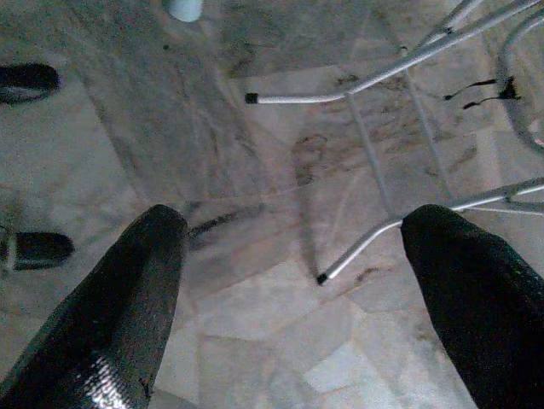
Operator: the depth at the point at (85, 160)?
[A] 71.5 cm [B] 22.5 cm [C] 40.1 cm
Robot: A
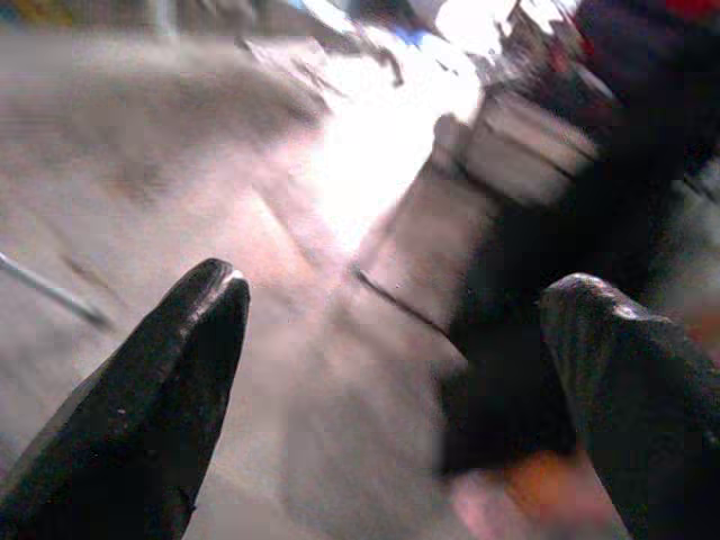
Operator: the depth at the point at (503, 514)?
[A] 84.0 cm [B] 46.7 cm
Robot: A
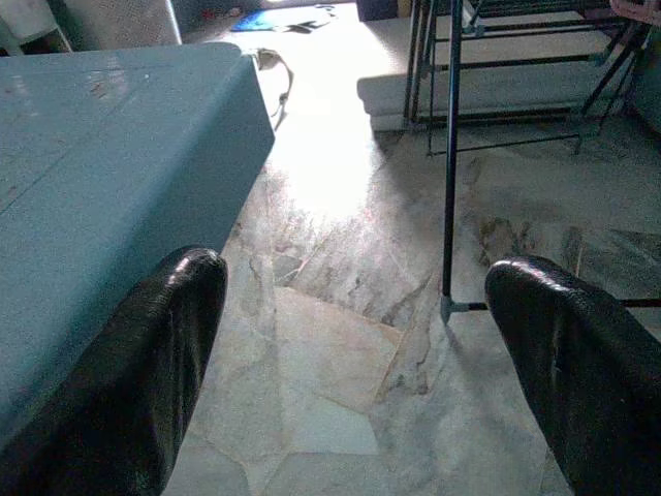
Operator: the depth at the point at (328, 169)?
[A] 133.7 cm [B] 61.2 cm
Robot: A
